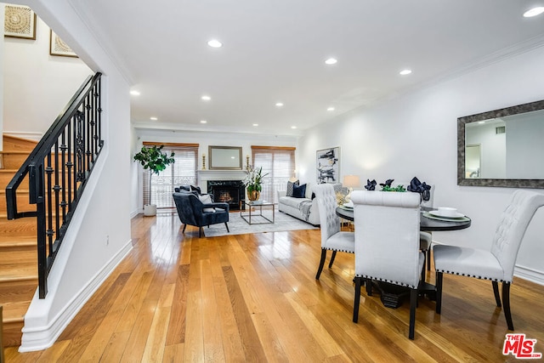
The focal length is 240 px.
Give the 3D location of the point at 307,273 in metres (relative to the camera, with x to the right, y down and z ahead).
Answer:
(0.41, 1.08, 2.83)

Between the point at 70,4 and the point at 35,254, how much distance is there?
2132 millimetres

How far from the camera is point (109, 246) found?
9.21 feet

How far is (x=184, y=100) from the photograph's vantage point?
4.86m

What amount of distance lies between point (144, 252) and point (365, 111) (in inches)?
195

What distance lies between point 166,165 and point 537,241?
754 cm

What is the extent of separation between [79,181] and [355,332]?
272cm

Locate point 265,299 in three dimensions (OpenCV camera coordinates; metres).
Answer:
(-0.06, 1.09, 2.23)

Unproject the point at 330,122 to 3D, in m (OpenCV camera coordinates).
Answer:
(1.59, -1.61, 6.61)

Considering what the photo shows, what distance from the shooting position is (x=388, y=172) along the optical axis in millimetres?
4605

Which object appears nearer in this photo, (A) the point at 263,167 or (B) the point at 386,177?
(B) the point at 386,177

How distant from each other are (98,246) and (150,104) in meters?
3.55

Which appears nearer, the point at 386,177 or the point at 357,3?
the point at 357,3

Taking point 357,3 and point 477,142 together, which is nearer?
point 357,3

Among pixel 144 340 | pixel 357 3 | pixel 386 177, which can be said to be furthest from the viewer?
pixel 386 177

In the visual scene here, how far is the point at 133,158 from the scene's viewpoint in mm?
6398

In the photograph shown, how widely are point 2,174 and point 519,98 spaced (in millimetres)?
5724

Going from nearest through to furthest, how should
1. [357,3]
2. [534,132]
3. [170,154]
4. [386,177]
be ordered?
[357,3]
[534,132]
[386,177]
[170,154]

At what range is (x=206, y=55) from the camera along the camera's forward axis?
3.03m

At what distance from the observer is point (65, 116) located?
2.00 metres

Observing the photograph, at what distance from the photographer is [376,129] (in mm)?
4930

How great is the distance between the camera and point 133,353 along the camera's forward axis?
1.56m

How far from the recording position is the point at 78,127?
7.31 feet
